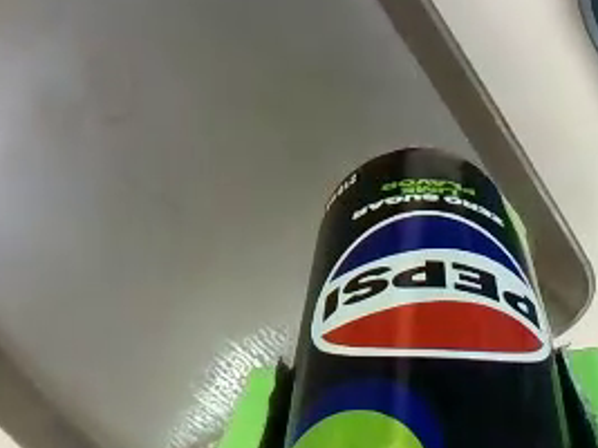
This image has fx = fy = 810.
Out of the spot at (66, 278) and the spot at (281, 72), the one further from the camera is the spot at (66, 278).
The camera is separated from the spot at (354, 213) by 6 inches.
The depth of the spot at (3, 254) is 14 inches.
The camera's distance to the spot at (12, 59) comes out to 13 inches.
A string stretched from the brown tray at (151, 144) to the spot at (12, 59) would measure 3 inches.
The depth of the spot at (361, 108) is 13 inches.
The brown tray at (151, 144) appears at a camera distance of 13 inches.
